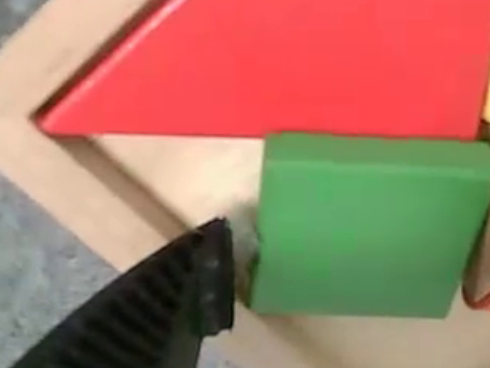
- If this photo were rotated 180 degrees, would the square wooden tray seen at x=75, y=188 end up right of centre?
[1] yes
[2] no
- 1
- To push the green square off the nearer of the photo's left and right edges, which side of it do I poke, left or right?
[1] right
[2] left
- 2
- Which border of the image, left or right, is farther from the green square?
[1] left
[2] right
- 1
